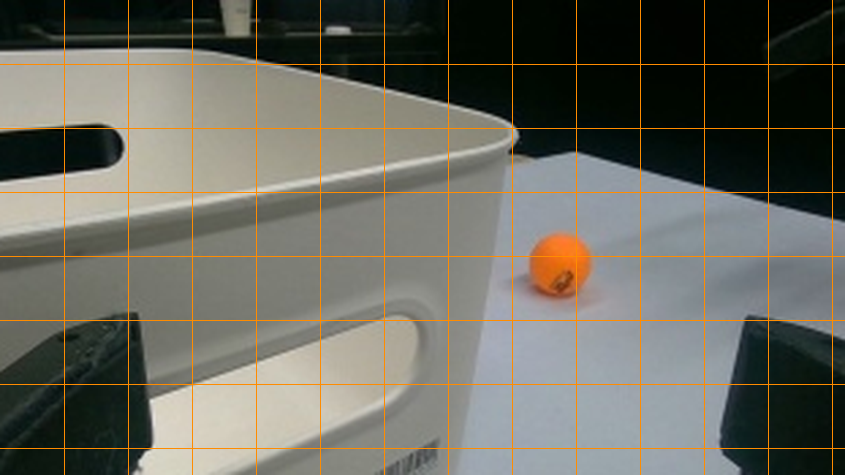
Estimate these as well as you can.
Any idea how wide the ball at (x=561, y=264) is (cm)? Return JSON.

{"answer_cm": 3.9}

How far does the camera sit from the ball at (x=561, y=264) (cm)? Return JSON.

{"answer_cm": 38.8}

